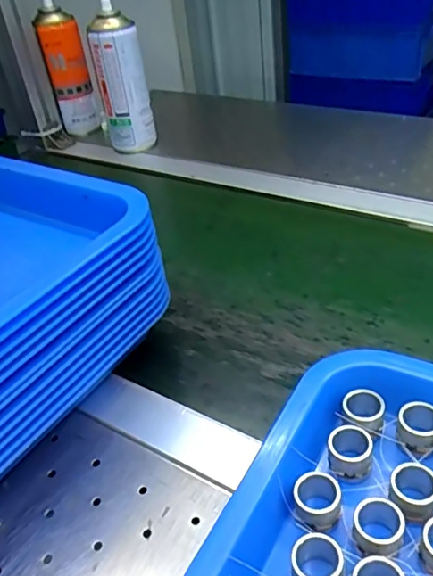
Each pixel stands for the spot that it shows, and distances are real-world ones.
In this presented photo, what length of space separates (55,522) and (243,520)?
0.120 metres

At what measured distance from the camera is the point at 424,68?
5.404 feet

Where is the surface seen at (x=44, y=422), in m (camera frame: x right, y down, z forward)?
(-0.105, 0.082, 0.328)

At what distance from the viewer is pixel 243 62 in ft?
6.252

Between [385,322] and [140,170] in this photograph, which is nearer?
[385,322]

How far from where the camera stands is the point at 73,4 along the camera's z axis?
1509mm

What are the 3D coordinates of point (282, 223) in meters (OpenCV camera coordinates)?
(0.069, -0.067, 0.558)

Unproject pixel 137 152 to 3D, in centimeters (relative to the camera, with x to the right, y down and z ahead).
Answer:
(-10.6, -18.3, 73.9)

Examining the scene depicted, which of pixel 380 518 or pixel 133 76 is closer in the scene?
pixel 380 518

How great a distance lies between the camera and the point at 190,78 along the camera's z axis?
1827 millimetres

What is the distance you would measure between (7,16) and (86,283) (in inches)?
20.35

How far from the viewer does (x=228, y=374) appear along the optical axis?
1.315ft

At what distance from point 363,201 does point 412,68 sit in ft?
4.154

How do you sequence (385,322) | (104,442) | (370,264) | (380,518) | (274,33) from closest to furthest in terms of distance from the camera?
(380,518) < (104,442) < (385,322) < (370,264) < (274,33)

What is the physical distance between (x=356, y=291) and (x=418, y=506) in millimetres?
215

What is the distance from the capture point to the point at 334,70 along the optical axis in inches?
68.82

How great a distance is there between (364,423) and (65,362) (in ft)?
0.606

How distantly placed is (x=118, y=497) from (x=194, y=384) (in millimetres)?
105

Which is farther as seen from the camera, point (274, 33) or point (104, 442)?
point (274, 33)

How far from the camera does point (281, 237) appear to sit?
53.3 centimetres

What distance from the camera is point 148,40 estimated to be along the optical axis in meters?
1.680

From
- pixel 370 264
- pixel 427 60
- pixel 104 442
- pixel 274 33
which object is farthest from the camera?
pixel 274 33

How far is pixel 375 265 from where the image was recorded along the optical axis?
481 mm
